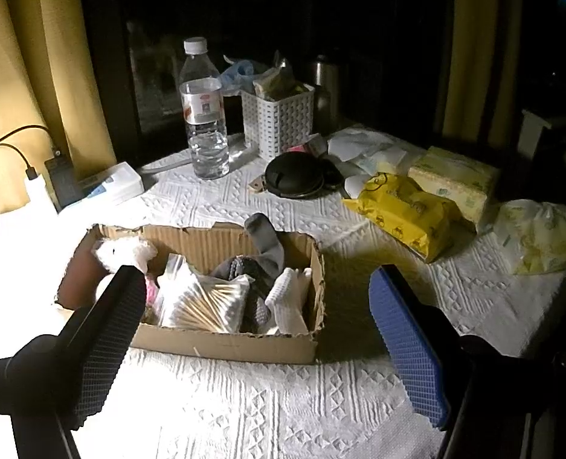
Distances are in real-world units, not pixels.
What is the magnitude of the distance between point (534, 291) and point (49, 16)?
70.5 centimetres

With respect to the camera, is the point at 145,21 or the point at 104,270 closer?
the point at 104,270

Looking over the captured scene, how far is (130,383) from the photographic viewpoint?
329 millimetres

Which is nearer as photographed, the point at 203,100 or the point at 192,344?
the point at 192,344

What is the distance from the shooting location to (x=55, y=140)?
47.2 cm

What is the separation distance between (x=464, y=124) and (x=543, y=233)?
515 millimetres

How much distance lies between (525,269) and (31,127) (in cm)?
68.0

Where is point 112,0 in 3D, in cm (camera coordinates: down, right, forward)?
(-34.2, -26.1, 44.4)

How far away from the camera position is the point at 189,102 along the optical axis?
49.7 centimetres

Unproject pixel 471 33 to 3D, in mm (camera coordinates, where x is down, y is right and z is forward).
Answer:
(-422, 439, 679)

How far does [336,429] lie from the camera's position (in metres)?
0.306

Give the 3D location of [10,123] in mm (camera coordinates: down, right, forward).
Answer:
(-131, -373, 394)

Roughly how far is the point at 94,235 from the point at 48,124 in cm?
20.2

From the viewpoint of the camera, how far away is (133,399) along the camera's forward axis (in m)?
0.316

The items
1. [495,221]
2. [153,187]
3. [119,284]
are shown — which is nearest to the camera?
[119,284]

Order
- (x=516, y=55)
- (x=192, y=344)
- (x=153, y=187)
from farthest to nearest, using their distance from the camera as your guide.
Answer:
(x=516, y=55), (x=153, y=187), (x=192, y=344)

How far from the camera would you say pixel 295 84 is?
0.606m

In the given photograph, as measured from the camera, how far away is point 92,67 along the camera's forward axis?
441mm

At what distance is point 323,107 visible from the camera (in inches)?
25.73

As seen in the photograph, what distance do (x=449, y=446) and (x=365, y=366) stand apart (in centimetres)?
31.3

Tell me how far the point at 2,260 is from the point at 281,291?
404 millimetres

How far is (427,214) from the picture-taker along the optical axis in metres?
0.452

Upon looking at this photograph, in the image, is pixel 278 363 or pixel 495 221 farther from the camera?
pixel 495 221
